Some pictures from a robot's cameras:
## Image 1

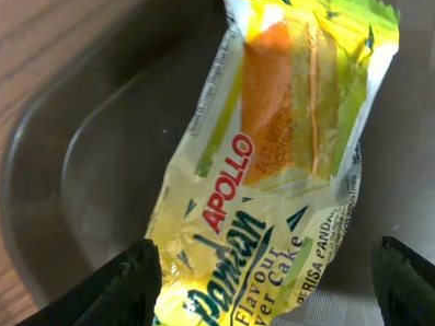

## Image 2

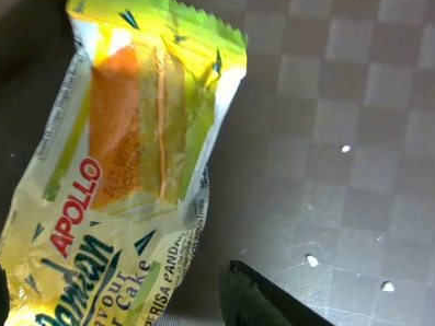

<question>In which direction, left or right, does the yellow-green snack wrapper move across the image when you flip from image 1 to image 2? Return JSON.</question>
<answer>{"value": "left"}</answer>
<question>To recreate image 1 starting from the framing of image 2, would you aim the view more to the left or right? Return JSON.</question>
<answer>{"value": "left"}</answer>
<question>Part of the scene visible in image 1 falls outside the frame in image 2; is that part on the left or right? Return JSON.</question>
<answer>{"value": "left"}</answer>
